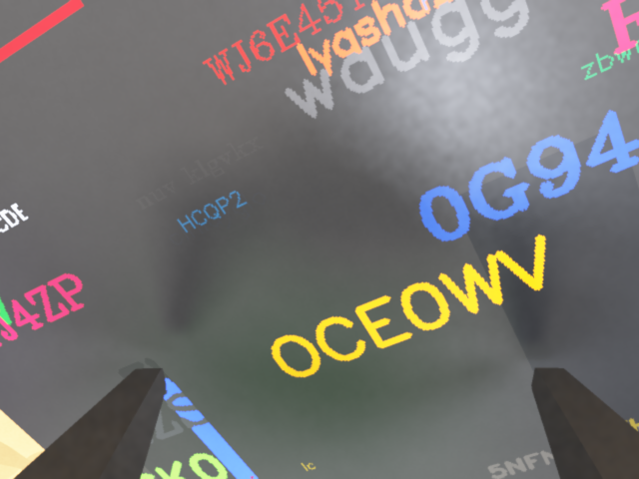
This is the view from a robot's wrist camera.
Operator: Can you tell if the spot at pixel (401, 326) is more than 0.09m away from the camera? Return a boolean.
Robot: True
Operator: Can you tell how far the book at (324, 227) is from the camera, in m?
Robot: Close to 0.112m.
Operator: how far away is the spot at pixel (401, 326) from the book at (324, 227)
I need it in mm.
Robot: ~30mm
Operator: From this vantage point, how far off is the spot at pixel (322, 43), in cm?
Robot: About 9.5cm.
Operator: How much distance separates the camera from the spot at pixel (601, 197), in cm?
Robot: I'd say 10.5cm.
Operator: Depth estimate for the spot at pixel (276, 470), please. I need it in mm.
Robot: Looks like 150mm.
